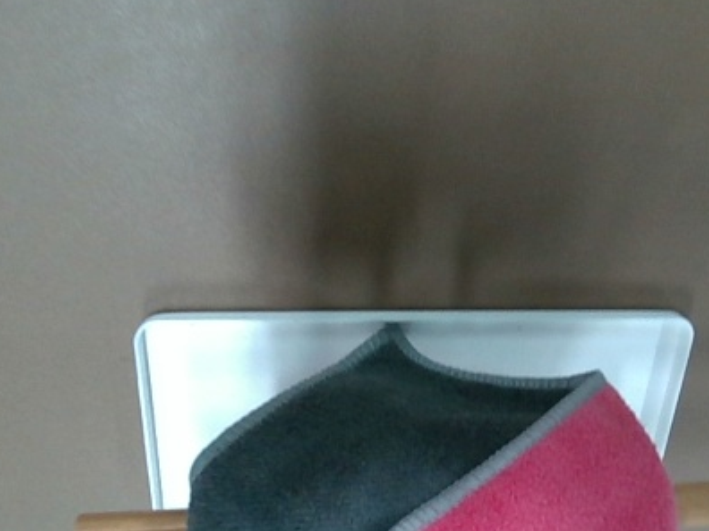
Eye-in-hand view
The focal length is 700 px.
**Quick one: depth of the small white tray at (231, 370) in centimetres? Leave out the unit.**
29.7

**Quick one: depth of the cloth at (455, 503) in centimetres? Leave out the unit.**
19.4

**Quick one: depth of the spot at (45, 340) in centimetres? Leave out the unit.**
29.0

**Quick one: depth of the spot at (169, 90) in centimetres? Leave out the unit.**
26.3

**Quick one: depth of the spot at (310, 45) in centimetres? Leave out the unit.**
26.2

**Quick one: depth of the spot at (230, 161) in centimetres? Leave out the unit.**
27.3

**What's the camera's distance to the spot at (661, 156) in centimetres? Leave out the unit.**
28.3

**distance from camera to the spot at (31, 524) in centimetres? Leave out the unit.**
31.7

